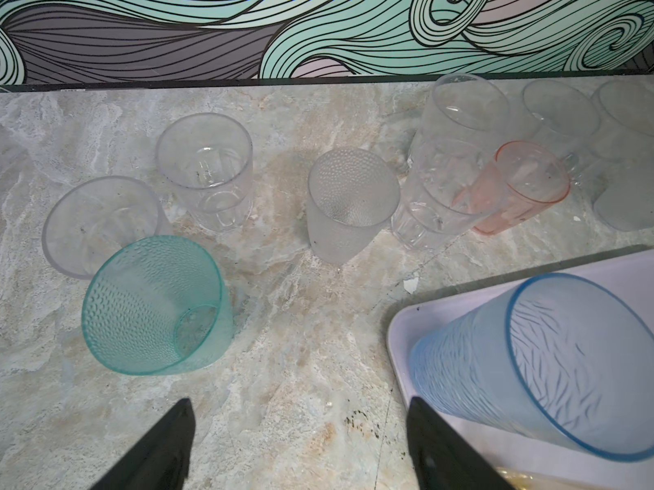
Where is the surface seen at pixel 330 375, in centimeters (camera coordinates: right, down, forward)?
(0.2, 11.5, 25.9)

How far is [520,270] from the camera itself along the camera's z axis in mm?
339

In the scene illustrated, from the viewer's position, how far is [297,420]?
9.39 inches

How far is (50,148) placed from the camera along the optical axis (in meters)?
0.315

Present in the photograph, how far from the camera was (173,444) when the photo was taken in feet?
0.236

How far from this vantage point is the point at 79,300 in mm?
250

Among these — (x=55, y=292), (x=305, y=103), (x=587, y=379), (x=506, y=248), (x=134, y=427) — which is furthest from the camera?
(x=305, y=103)

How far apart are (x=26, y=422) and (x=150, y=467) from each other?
0.269 m

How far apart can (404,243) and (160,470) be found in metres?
0.296

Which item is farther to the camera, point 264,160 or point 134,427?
point 264,160

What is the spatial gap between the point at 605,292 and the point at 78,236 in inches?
14.24

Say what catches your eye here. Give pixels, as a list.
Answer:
- teal tumbler (151, 305)
- frosted tumbler (346, 203)

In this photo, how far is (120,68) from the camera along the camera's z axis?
1.269 ft

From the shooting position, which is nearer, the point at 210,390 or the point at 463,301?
the point at 210,390

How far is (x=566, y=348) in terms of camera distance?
189 millimetres

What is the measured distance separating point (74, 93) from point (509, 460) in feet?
2.094

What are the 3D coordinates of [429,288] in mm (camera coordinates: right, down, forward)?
(110, 45, 313)

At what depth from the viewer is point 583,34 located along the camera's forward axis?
0.517 m
